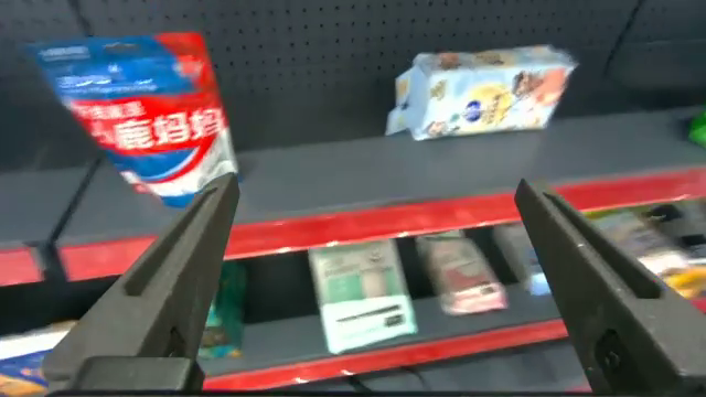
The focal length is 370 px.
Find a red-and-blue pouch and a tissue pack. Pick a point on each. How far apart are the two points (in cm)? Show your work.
Red-and-blue pouch: pixel (145, 116), depth ≈ 35.8 cm
Tissue pack: pixel (484, 90), depth ≈ 47.9 cm
Difference across the image ≈ 38.2 cm
Depth difference = 47.9 - 35.8 = 12.1 cm
Distance = √(difference across the image² + depth difference²) = √(38.2² + 12.1²) = 40.1 cm
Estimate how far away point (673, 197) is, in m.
0.48
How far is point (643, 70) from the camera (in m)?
0.69
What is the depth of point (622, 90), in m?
0.63
